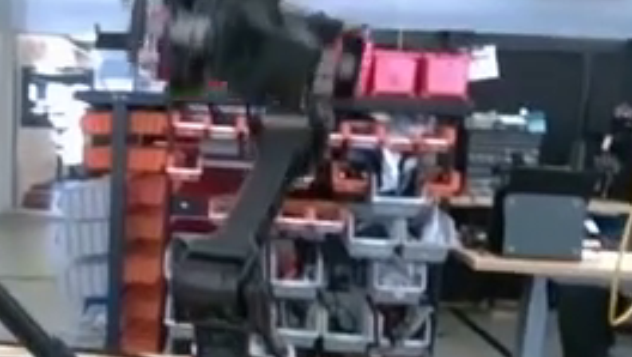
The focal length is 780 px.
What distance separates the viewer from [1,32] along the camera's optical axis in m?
4.721

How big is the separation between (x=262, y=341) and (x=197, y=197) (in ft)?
5.331

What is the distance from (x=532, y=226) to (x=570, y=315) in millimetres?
422

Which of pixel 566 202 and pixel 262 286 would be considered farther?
pixel 566 202

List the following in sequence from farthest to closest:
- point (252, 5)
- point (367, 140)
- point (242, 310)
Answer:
point (367, 140), point (242, 310), point (252, 5)

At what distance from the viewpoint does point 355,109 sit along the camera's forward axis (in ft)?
7.241

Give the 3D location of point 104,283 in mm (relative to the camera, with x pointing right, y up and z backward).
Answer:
(-724, -358, -2570)

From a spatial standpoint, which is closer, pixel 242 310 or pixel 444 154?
pixel 242 310

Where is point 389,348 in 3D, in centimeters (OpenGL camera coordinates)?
(20.3, -48.7, -224.8)

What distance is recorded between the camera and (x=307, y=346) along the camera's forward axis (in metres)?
2.223

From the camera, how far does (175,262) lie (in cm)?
73.5

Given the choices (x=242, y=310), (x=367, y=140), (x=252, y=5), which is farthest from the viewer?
(x=367, y=140)

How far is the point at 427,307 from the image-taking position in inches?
89.20

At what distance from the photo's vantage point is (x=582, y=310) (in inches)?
98.85

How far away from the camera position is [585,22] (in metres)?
4.835

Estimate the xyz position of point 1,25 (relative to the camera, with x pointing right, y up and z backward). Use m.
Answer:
(-1.968, 0.971, -4.724)

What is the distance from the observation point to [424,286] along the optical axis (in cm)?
223.7

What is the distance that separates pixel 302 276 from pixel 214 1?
5.834 ft

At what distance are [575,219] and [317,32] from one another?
1834 mm

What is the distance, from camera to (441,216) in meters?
2.246

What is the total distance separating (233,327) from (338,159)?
152.6 cm

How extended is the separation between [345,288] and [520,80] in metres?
2.443

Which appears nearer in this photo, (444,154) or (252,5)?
(252,5)
